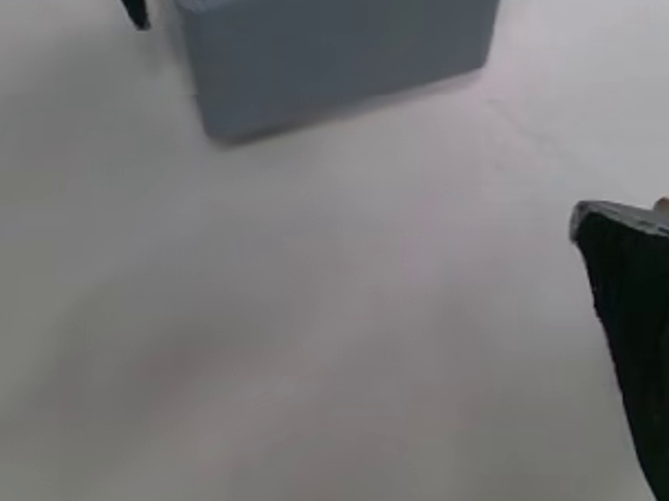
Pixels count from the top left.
How far into the scene is point x=643, y=312, counting from the camera?
(A) 94 millimetres (B) 54 millimetres

A

What's the length of the vector from point x=427, y=100 to point x=374, y=62?
(A) 19 millimetres (B) 9 millimetres

A

What depth does the camera see point x=612, y=173 at?
(A) 388 millimetres (B) 200 millimetres

B

Estimate the camera's range to point x=374, y=62.
(A) 107 millimetres (B) 200 millimetres (C) 58 millimetres (D) 31 millimetres

B

How far from the camera would you say point x=508, y=153 is?
(A) 439 millimetres (B) 203 millimetres (C) 43 millimetres (D) 94 millimetres

B

Check whether the distance from the camera to point x=325, y=102 exceeds 90 millimetres.
(A) No (B) Yes

B

From where the camera stands, is point x=652, y=259 or point x=427, y=100 closer?
(A) point x=427, y=100 (B) point x=652, y=259

B

